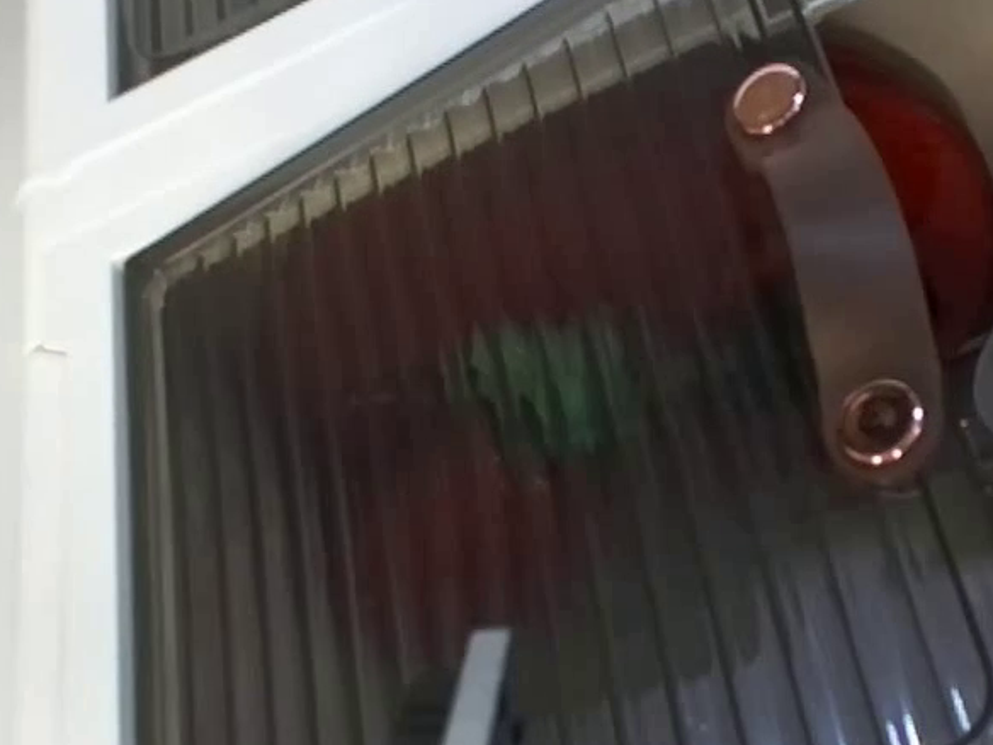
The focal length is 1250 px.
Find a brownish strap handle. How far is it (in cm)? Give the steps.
Pixel: (798, 136)
Edges: (798, 285), (910, 251)
Size in pixels = √((910 - 798)² + (285 - 251)²) = 117 px
Actual size ≈ 2.2 cm
Depth = focal length × actual size / size in pixels = 1250 × 2.2 / 117 = 23.5 cm
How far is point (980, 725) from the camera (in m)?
0.217
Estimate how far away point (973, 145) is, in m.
0.391
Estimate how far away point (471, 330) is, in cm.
29.7
